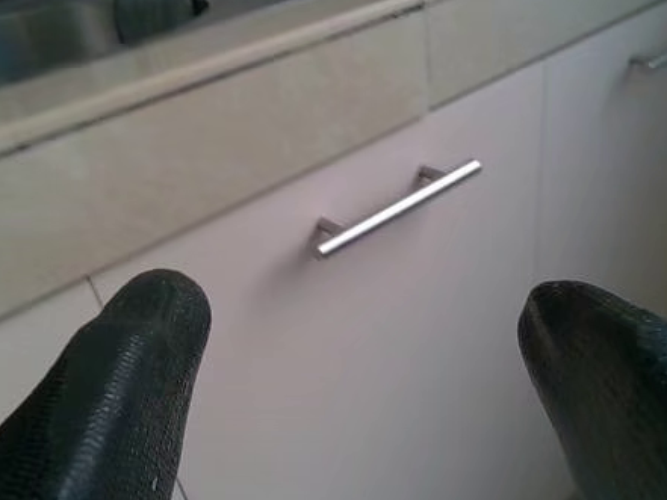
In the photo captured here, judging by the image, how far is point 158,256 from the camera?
1.047 ft

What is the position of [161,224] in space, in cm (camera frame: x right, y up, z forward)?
(-8.8, 1.3, 31.3)

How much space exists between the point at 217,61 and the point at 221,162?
0.052 metres

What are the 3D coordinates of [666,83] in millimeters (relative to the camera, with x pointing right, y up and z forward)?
(349, 175, 642)

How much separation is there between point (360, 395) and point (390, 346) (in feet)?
0.144

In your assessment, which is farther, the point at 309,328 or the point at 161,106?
the point at 309,328

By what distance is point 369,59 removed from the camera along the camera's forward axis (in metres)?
0.367

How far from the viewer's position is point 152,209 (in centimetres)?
30.6

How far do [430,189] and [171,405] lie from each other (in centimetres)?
34.9

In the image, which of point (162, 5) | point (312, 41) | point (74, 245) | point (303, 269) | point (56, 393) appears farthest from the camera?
point (162, 5)

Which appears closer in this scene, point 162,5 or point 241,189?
point 241,189

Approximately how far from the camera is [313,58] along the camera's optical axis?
1.113ft

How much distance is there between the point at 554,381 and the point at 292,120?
27.4 cm

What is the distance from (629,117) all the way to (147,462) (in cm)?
65.0

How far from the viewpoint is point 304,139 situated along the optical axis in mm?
355

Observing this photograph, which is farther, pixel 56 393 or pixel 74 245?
pixel 74 245

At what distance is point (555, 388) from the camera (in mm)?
92

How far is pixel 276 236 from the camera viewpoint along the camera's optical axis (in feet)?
1.206

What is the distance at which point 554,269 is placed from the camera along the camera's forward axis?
61.8cm

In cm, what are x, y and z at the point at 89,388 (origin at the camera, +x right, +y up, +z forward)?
(-2.6, -1.5, 6.6)

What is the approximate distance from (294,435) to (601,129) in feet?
1.329

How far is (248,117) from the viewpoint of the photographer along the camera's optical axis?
325 millimetres

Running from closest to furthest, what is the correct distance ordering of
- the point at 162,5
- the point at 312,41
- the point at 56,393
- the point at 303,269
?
1. the point at 56,393
2. the point at 312,41
3. the point at 303,269
4. the point at 162,5
